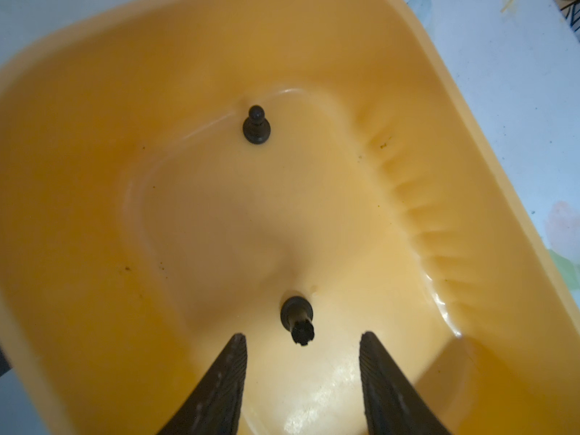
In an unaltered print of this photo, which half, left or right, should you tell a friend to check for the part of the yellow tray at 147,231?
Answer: Left.
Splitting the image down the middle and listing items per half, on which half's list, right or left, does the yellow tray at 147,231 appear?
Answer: Left.
